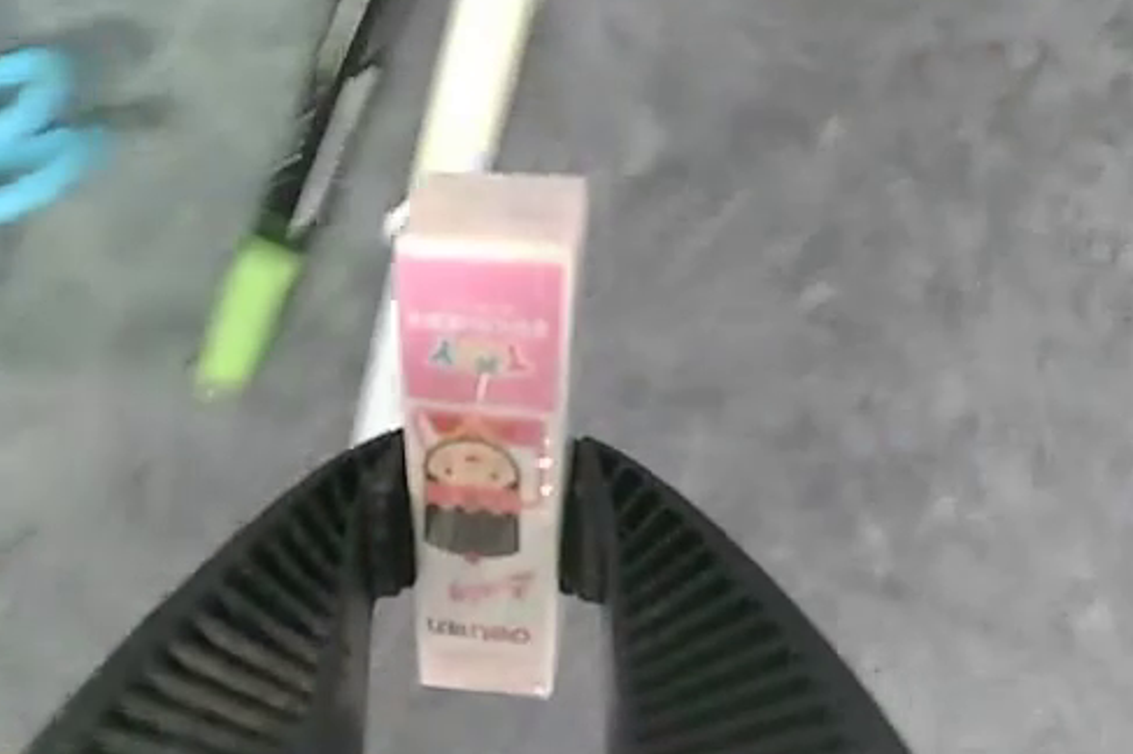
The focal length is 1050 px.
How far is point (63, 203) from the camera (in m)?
0.19
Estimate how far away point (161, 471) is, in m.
0.20
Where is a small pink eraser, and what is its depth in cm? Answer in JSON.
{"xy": [489, 243], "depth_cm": 10.2}
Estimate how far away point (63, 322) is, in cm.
19.5
